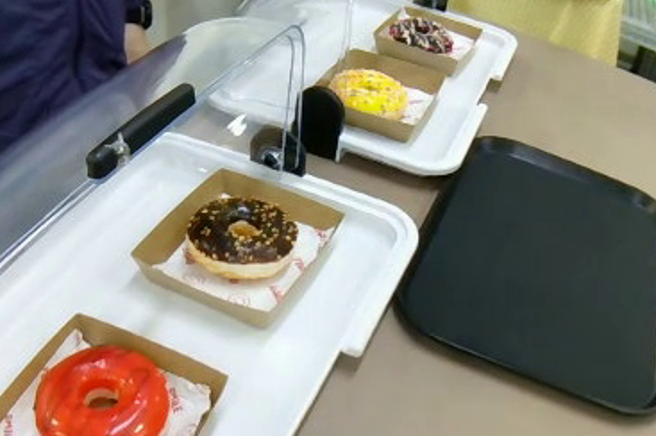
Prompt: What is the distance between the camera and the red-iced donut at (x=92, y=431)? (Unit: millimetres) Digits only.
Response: 391

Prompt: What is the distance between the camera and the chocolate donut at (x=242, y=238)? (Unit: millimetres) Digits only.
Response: 533

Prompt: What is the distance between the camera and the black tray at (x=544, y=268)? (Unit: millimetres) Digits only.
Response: 599

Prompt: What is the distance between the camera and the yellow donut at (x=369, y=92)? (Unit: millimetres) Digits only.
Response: 738

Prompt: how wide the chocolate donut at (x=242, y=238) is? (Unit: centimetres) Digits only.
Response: 9.3

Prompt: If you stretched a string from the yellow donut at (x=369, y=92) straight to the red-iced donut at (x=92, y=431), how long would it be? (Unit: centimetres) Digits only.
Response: 52.8

